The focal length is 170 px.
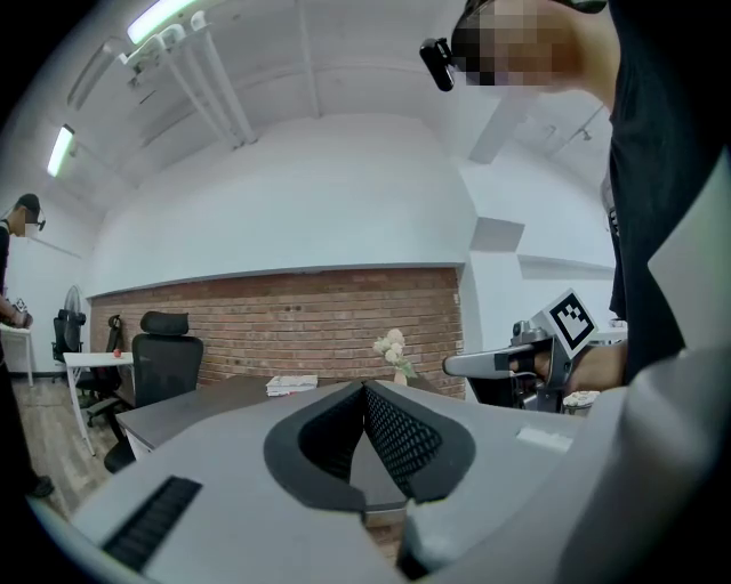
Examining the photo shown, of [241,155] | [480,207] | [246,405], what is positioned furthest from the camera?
[241,155]

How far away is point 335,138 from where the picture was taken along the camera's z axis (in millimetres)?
1190

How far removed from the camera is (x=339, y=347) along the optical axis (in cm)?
102.2

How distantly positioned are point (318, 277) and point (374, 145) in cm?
118.9

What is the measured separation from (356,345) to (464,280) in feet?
2.63

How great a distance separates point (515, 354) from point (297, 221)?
117.9 cm

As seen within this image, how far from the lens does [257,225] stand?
1018 millimetres

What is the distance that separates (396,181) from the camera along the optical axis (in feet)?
3.57

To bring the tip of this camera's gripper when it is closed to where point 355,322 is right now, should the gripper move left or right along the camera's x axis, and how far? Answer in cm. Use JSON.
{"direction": "left", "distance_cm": 6.4}

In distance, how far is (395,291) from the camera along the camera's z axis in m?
1.09

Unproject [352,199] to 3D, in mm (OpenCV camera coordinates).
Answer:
(-82, -621, 1054)

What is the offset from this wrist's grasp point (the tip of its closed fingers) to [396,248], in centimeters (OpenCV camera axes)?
(18.1, -32.1, 88.4)

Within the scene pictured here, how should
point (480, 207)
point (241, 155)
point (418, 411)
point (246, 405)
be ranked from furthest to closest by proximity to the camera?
point (241, 155)
point (480, 207)
point (246, 405)
point (418, 411)

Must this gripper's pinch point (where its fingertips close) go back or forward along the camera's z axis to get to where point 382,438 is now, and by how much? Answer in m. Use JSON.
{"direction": "back", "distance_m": 0.030}

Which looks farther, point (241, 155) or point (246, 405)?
point (241, 155)

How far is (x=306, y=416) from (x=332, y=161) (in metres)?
1.52

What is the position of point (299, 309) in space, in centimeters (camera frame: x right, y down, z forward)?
(-41.3, 10.5, 106.0)

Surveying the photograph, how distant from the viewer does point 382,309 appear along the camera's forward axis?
3.513ft

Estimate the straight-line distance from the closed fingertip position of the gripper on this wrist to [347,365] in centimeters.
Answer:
97.9

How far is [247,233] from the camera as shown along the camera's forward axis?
3.306 feet

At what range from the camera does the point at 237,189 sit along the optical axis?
108.4 cm

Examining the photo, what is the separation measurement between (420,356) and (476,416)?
1.07 metres

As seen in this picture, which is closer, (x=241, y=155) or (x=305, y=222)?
(x=305, y=222)

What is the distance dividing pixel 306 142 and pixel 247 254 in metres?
1.13

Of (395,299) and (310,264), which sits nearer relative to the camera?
(310,264)

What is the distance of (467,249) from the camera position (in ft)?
3.13

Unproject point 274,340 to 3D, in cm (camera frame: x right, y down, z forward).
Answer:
(-57.8, 30.5, 101.9)
